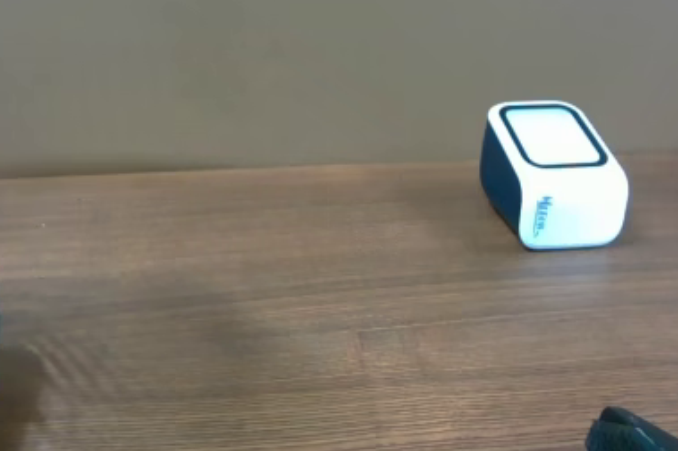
How wide should I open the fingers to get around the small white box? Reply in plain English. -> The small white box is roughly 12.0 cm across.
